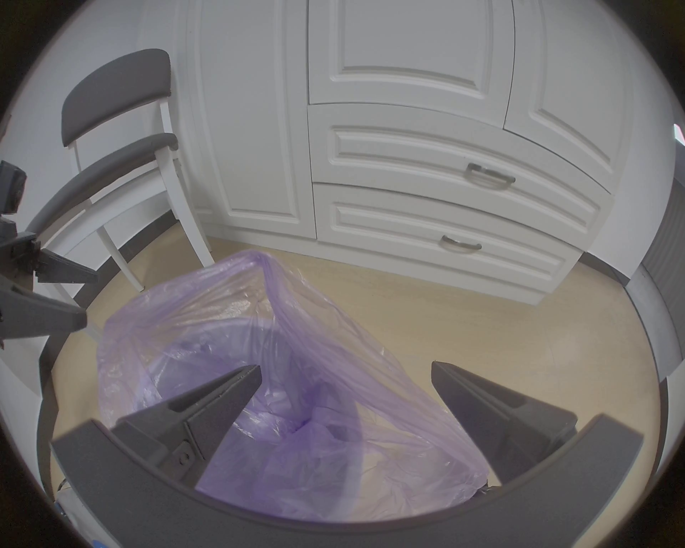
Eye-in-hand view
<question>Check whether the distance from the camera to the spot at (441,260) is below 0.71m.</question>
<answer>Yes</answer>
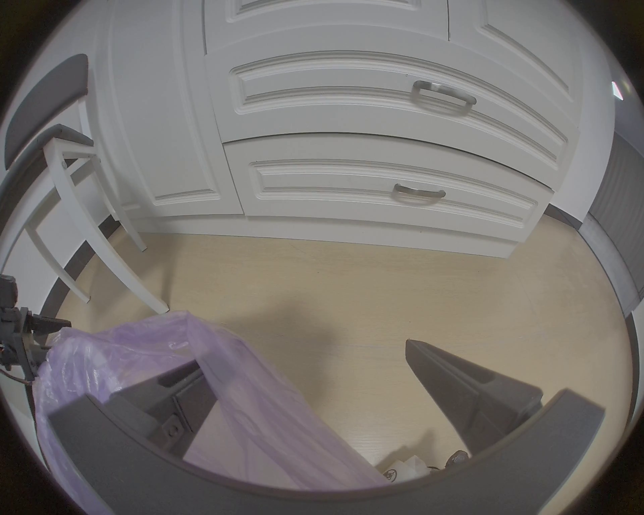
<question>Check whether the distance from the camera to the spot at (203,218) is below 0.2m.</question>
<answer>No</answer>
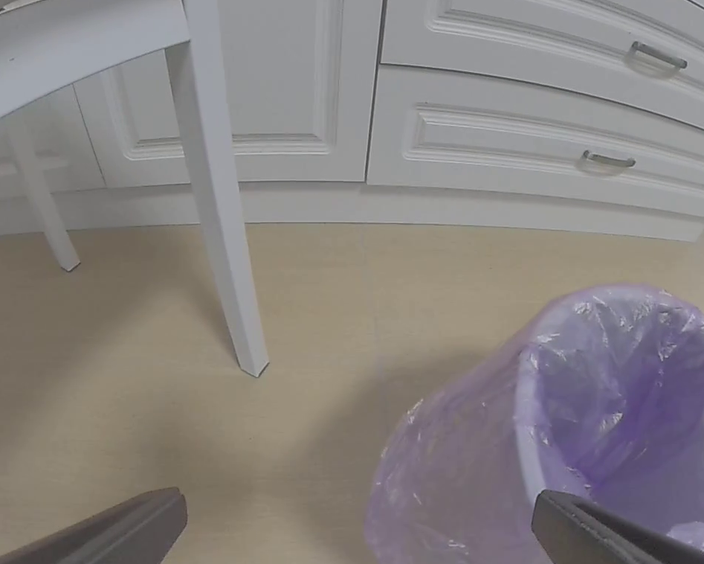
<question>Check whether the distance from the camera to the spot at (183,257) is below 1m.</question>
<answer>Yes</answer>
